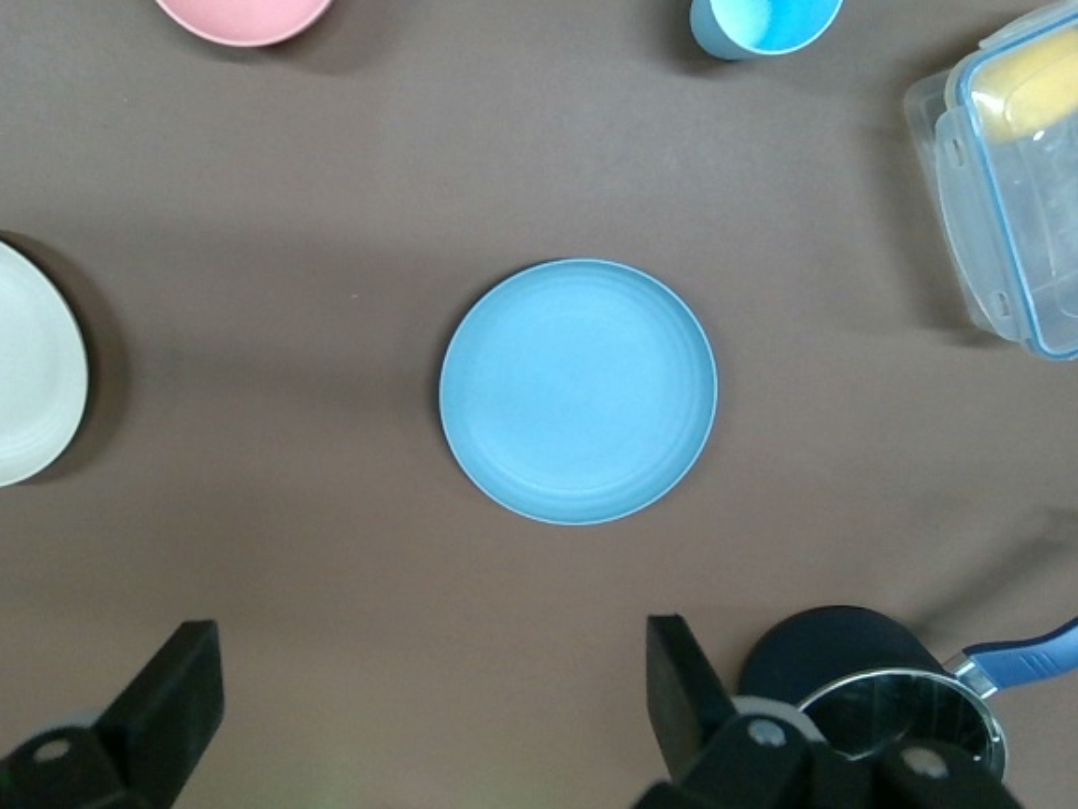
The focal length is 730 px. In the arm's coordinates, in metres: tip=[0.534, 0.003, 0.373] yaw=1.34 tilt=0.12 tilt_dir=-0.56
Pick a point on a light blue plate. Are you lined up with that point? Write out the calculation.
Light blue plate: pixel (578, 387)
Spot straight below the gripper: (484, 327)
Offset right in the image: about 0.070 m
Offset up in the image: about -0.047 m
Image right, in the arm's axes = (cos(yaw), sin(yaw)) = (cos(1.34), sin(1.34)) = (0.229, 0.973)
Image up, in the arm's axes = (-sin(yaw), cos(yaw)) = (-0.973, 0.229)
Move = offset right * image right + offset up * image up = 0.070 * (0.229, 0.973) + (-0.047) * (-0.973, 0.229) = (0.062, 0.057) m
New position = tip + move = (0.534, 0.003) + (0.062, 0.057) = (0.596, 0.060) m
Distance to move = sqrt(0.062^2 + 0.057^2) = 0.084 m
Lined up (within 0.02 m)? 0.084 >= 0.02, so no
